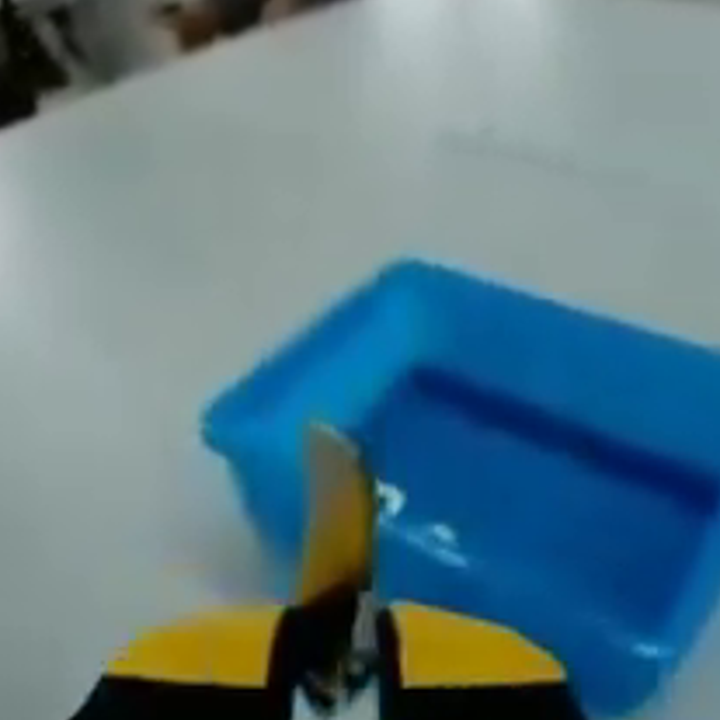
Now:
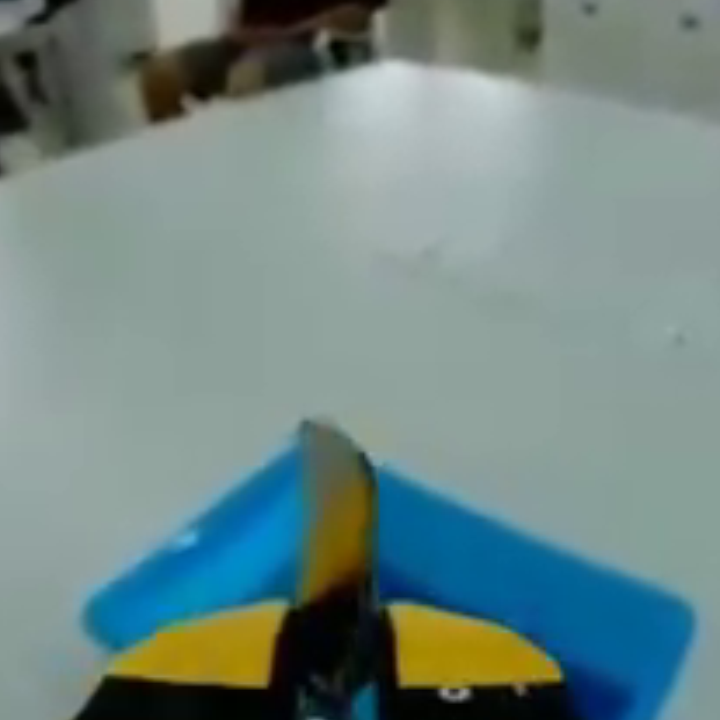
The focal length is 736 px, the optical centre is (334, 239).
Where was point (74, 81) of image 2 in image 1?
[108, 35]
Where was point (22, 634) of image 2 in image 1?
[112, 502]
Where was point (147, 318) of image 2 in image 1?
[212, 212]
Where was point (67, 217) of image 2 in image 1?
[121, 137]
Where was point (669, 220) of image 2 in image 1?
[710, 96]
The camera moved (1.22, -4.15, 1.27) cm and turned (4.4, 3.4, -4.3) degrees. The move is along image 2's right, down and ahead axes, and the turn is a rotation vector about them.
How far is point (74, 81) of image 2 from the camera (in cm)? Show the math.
In image 1: (108, 35)
Lens distortion: too large to triangulate
Depth by eye ≈ 235.6 cm
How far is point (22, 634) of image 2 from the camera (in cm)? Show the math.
In image 1: (112, 502)
Lens distortion: too large to triangulate
Depth by eye ≈ 25.2 cm
